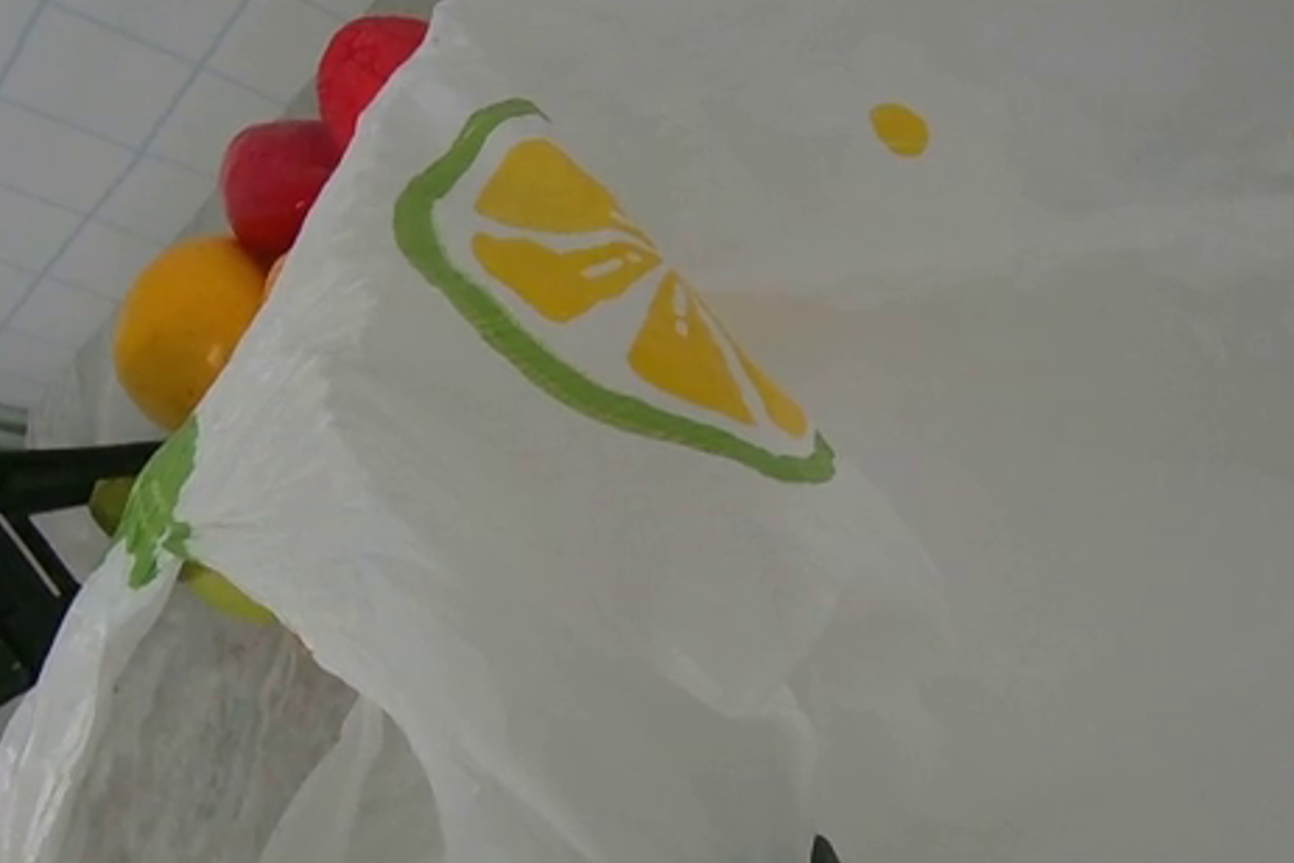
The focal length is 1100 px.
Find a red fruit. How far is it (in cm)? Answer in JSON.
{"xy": [373, 46], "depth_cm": 34.5}
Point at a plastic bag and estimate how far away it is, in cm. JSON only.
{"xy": [1144, 562], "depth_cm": 21.0}
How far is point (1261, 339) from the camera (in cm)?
20.6
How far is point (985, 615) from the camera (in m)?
0.222
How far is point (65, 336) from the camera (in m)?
0.738
